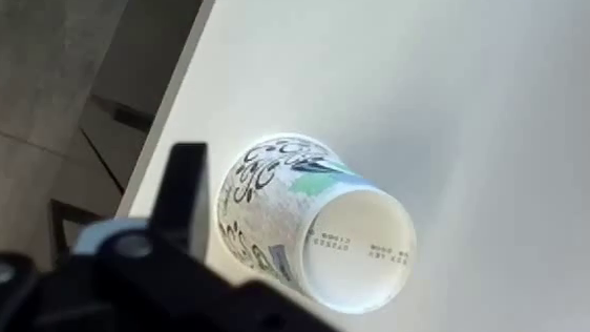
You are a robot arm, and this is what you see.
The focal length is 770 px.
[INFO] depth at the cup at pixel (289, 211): 37.6 centimeters
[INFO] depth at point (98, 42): 125.6 centimeters
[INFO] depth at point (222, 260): 46.7 centimeters
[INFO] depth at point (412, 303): 51.4 centimeters
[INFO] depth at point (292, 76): 46.6 centimeters
